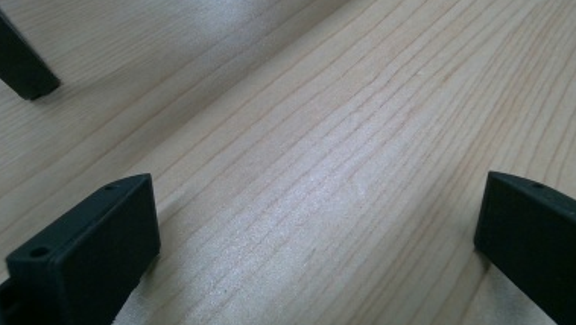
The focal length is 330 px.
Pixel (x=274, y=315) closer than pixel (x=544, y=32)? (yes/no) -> Yes.
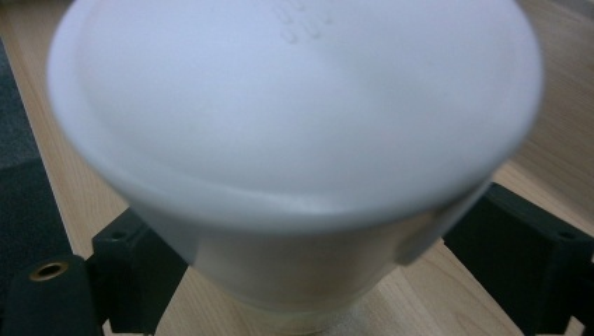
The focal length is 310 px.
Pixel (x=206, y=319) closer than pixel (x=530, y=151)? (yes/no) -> Yes.
